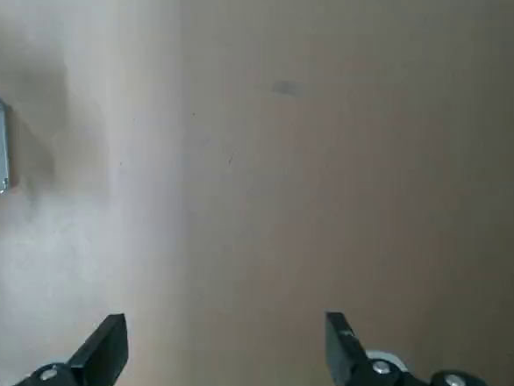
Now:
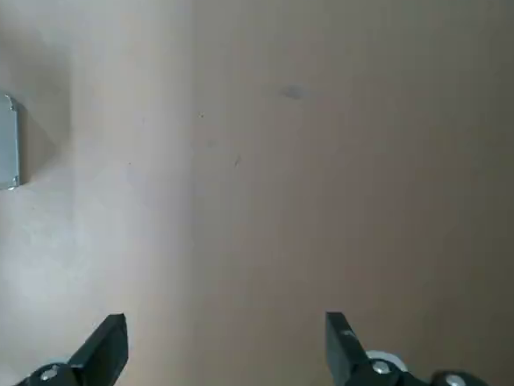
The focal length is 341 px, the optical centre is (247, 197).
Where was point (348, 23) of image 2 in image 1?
[343, 15]
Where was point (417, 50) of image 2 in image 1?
[415, 42]
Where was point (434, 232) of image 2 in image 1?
[434, 229]
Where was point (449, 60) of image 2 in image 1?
[448, 51]
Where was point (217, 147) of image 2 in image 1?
[211, 146]
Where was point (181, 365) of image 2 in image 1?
[179, 364]
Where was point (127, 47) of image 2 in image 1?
[117, 45]
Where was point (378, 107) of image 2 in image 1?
[375, 101]
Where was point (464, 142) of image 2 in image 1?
[464, 136]
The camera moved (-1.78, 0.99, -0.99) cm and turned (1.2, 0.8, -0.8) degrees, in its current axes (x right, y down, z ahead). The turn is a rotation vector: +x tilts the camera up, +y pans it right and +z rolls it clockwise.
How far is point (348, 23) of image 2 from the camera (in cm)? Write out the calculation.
In image 1: (343, 15)
Lens distortion: small
Corrected for the turn = (343, 15) rotated by (-1.2, -0.8, 0.8) degrees = (339, 26)
Shift in x = 339 − 348 = -9 px, too small to triangulate
Depth ≈ 57.7 cm
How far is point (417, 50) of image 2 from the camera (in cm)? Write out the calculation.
In image 1: (415, 42)
Lens distortion: small
Corrected for the turn = (415, 42) rotated by (-1.2, -0.8, 0.8) degrees = (410, 54)
Shift in x = 410 − 417 = -7 px, too small to triangulate
Depth ≈ 58.3 cm
